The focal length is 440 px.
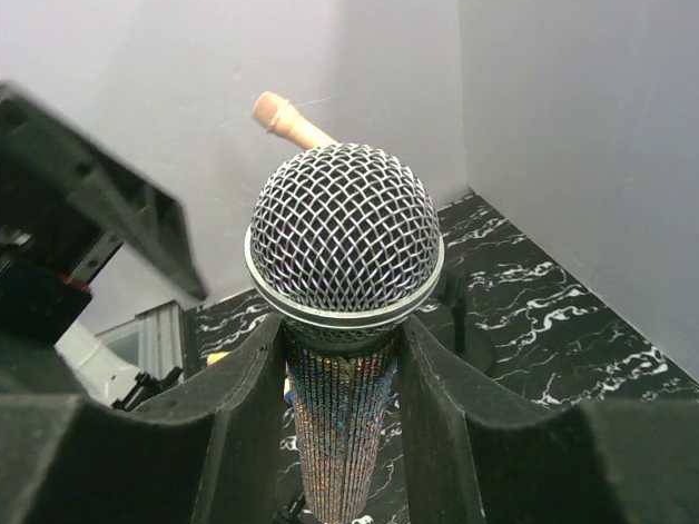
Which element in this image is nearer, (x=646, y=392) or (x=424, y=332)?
(x=424, y=332)

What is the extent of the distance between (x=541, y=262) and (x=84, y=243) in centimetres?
79.2

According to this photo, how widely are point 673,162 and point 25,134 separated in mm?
646

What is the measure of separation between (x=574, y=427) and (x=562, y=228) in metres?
0.841

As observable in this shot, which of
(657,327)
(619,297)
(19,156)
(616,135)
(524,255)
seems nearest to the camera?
(19,156)

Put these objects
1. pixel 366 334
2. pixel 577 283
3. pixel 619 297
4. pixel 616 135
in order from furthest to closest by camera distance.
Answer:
pixel 577 283 > pixel 619 297 > pixel 616 135 > pixel 366 334

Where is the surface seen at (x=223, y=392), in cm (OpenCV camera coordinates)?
(-2.3, 2.4, 8.0)

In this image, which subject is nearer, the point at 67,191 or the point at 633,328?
the point at 67,191

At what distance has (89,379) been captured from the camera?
1.955 ft

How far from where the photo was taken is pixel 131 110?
0.726 metres

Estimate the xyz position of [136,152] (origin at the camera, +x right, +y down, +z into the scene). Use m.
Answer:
(-0.377, -0.193, 0.767)

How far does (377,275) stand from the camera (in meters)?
0.100

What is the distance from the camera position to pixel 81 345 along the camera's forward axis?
0.585 metres

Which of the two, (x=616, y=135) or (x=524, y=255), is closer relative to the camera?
(x=616, y=135)

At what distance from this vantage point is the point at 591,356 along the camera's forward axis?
68.3 cm

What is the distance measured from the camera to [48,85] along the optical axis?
0.667m

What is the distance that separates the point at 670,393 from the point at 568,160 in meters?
0.379

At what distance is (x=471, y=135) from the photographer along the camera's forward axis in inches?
37.93

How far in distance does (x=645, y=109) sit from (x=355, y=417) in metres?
0.595

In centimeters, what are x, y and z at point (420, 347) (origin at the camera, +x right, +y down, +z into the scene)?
(1.7, 2.1, 10.8)

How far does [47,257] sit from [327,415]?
19.9 cm

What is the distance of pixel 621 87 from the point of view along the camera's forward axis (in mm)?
561

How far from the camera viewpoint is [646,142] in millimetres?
560
